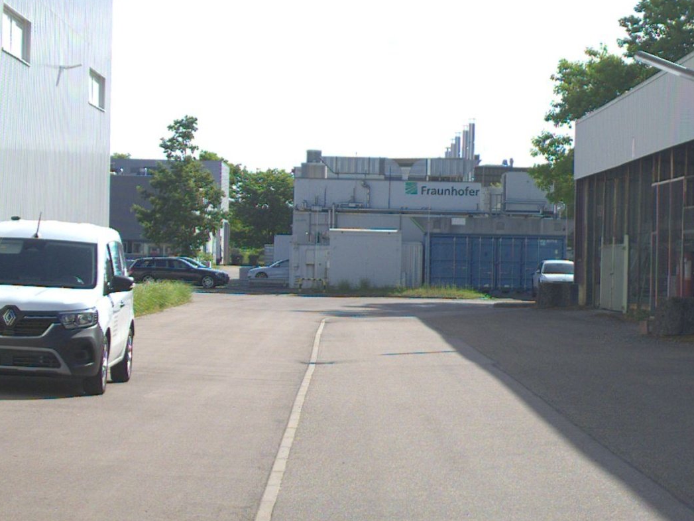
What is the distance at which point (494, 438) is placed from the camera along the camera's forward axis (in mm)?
19159

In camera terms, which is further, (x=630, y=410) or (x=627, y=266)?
(x=627, y=266)

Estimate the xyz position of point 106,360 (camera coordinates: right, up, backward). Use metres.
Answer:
(-2.45, -1.01, -23.16)

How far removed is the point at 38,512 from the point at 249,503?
1.61 m

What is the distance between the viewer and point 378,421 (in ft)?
70.1

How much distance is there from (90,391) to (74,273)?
5.74 feet

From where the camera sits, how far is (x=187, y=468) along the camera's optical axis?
1655 cm

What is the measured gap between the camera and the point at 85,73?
5841 centimetres

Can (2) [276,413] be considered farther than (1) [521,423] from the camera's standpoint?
Yes

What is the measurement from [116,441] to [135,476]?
2.60 meters

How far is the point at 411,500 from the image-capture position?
14695 mm

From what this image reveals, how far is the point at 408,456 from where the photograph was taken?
1775 centimetres

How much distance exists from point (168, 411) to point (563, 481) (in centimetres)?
704

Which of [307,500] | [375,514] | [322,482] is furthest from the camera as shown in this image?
[322,482]

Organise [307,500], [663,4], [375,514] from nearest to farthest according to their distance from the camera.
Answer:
[375,514], [307,500], [663,4]

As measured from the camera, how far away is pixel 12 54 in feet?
152

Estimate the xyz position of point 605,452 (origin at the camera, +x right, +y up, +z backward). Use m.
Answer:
(2.02, -1.49, -17.68)

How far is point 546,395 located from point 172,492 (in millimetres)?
10037

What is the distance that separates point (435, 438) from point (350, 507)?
16.2 ft

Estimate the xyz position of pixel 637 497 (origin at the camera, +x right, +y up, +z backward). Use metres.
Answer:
(1.85, -1.50, -14.44)

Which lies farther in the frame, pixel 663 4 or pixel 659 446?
pixel 663 4

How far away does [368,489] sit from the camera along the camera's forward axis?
50.7 feet

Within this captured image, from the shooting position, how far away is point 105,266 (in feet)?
83.8
